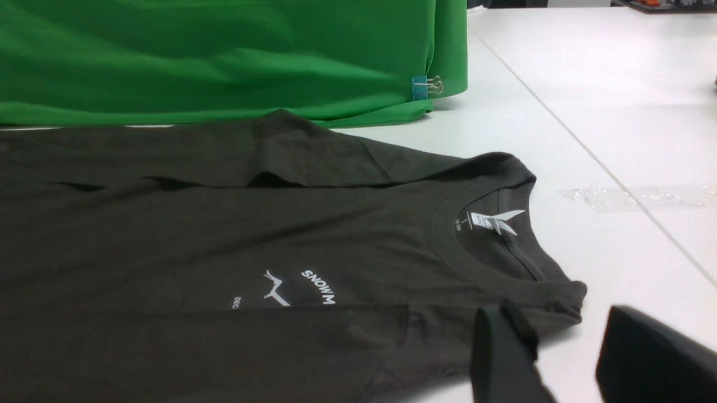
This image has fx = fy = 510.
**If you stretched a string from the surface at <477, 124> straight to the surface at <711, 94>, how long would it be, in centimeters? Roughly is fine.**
34 centimeters.

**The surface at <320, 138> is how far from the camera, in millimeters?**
556 millimeters.

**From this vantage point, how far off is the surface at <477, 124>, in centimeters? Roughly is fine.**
58 centimeters.

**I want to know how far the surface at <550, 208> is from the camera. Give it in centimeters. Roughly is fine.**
45 centimeters.

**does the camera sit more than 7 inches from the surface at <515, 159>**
Yep.

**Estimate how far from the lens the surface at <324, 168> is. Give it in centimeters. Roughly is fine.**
51 centimeters.

